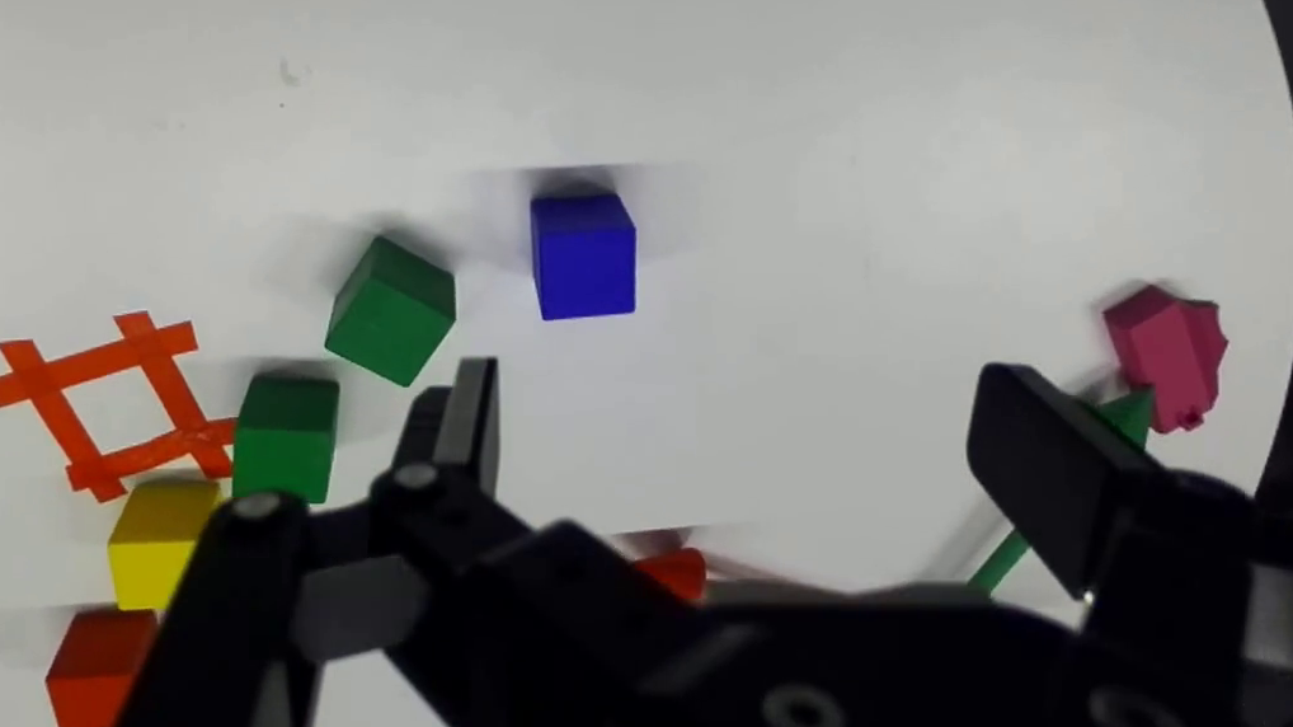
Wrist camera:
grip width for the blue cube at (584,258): 5.2 cm
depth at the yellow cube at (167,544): 47.7 cm
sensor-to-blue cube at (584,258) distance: 43.9 cm
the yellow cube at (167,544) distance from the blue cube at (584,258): 27.9 cm
